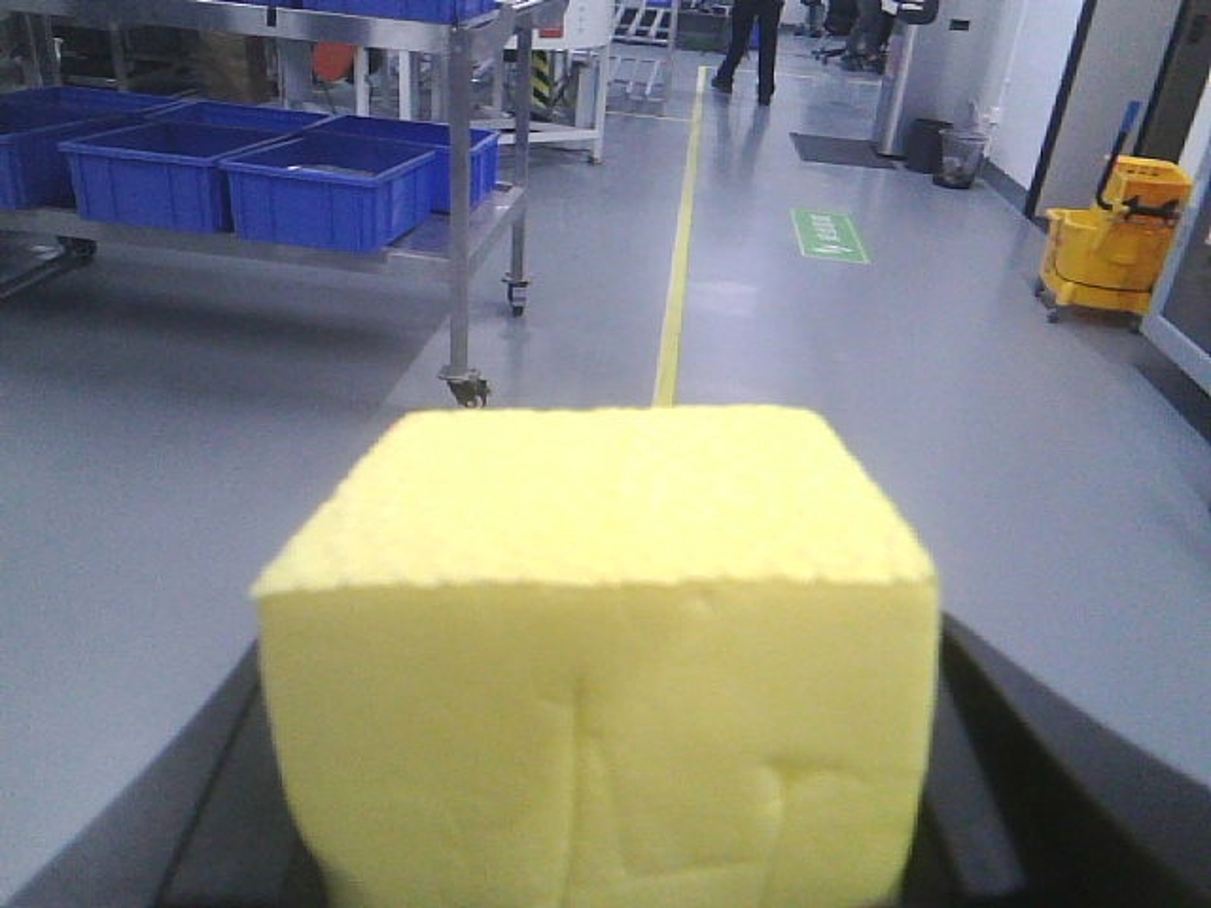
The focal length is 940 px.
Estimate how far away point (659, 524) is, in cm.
7.8
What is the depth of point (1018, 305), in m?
3.290
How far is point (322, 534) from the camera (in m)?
0.079
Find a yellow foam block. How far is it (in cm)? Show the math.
Position in the image: (602, 653)
Opposite edges: (260, 656), (937, 656)
Apparent size = 937 − 260 = 677 px
Real size ≈ 5.5 cm
Distance from the camera = focal length × real size / apparent size = 940 × 5.5 / 677 = 7.6 cm
